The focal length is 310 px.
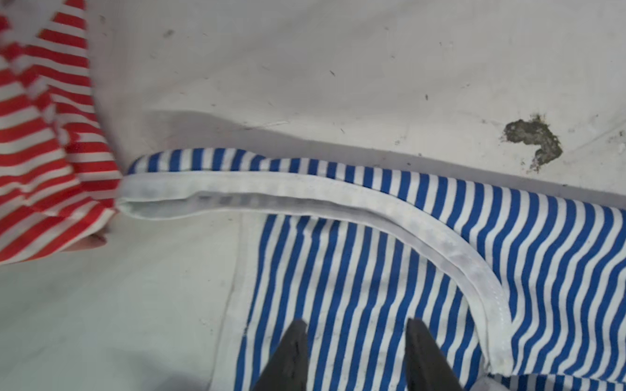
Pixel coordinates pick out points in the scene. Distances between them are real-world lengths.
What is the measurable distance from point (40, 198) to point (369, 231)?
14.9cm

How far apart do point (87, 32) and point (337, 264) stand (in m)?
0.18

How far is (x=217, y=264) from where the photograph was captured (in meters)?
0.20

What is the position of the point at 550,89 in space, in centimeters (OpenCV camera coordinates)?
(12.2, -5.1, 14.1)

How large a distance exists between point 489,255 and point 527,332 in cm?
4.6

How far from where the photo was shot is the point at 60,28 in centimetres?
16.6

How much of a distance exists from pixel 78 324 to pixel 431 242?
21.4 cm

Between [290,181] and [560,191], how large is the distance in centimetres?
14.3

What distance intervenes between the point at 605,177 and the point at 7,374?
0.37 metres

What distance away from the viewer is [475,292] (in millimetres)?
161

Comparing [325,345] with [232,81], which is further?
[325,345]

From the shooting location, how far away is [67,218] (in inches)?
6.39

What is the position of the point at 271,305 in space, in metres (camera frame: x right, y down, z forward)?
(-0.022, 0.058, 0.197)

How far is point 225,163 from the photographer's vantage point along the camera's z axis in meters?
0.16

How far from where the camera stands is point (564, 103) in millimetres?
141

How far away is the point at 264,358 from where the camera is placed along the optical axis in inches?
8.05

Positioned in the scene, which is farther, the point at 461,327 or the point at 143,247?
the point at 143,247

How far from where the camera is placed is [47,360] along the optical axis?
23.2cm

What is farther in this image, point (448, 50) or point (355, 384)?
point (355, 384)

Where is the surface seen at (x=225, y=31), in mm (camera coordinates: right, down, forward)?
(-44, -80, 165)

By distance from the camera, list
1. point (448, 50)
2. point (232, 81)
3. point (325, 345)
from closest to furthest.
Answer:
1. point (448, 50)
2. point (232, 81)
3. point (325, 345)

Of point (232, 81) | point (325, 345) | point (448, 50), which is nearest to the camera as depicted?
point (448, 50)

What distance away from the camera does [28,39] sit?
0.16 metres
